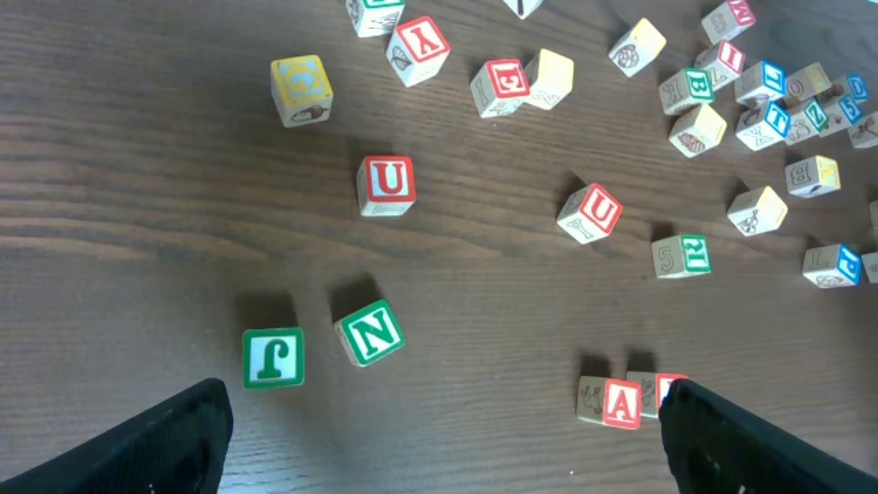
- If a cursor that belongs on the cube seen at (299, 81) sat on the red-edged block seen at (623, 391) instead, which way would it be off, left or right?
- right
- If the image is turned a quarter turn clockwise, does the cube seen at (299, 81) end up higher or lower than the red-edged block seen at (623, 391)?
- higher
